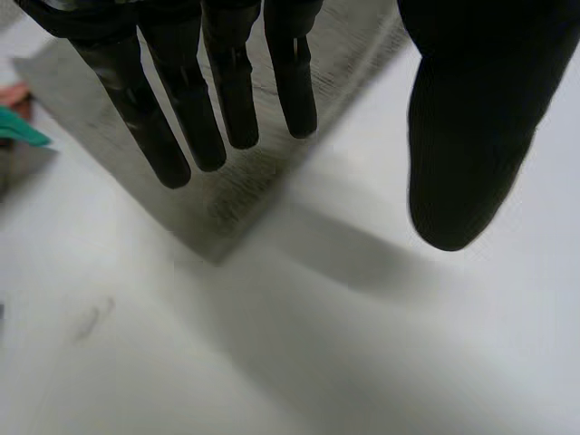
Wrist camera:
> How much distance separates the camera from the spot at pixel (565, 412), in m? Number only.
0.118
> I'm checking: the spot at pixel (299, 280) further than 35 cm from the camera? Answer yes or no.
no
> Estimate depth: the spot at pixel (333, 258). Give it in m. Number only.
0.159
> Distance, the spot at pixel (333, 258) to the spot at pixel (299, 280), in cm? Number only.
1.8
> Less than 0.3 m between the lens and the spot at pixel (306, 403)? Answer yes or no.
yes
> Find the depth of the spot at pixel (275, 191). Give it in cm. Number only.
18.8
